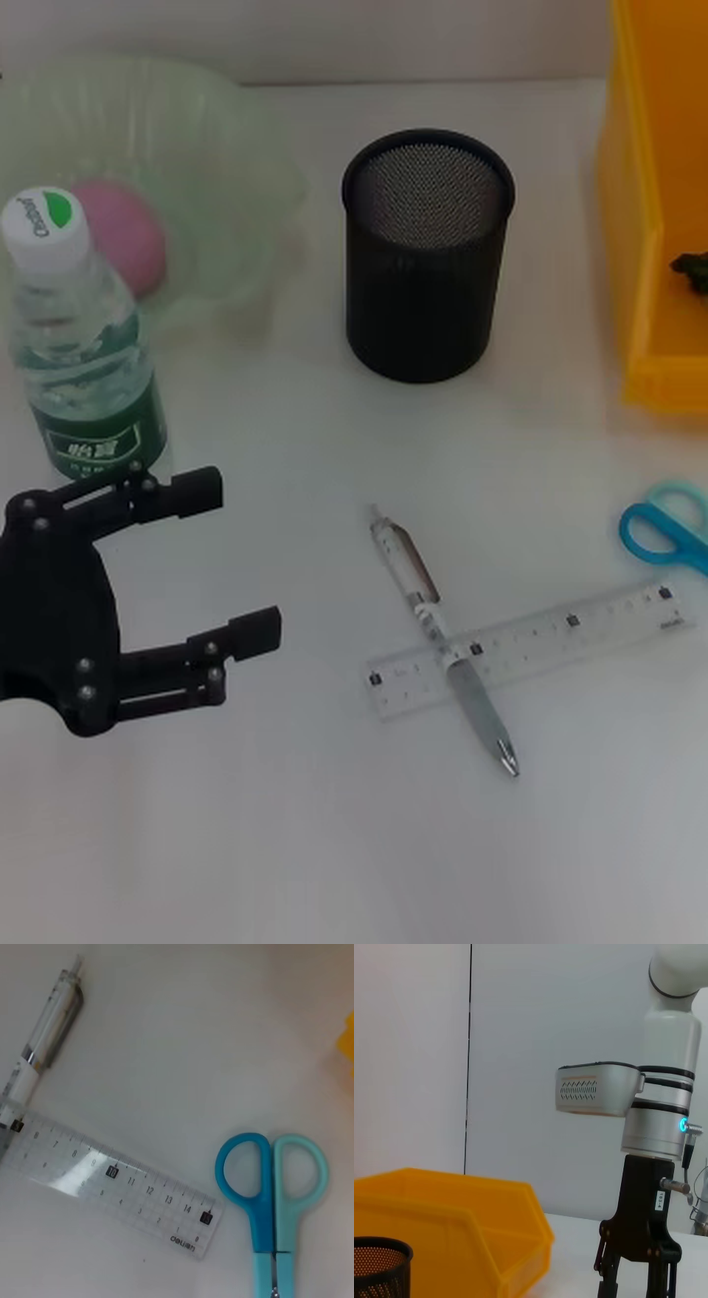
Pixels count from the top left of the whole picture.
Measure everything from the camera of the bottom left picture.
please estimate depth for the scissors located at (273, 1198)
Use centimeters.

20.6 centimeters.

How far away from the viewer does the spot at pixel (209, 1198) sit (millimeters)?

208 millimeters.

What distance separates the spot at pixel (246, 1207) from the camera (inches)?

8.0 inches.

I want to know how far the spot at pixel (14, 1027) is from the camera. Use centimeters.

22.9 centimeters.

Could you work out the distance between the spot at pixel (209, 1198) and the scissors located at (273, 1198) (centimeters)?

2.9 centimeters.

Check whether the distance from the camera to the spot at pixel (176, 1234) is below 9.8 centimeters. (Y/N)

N.

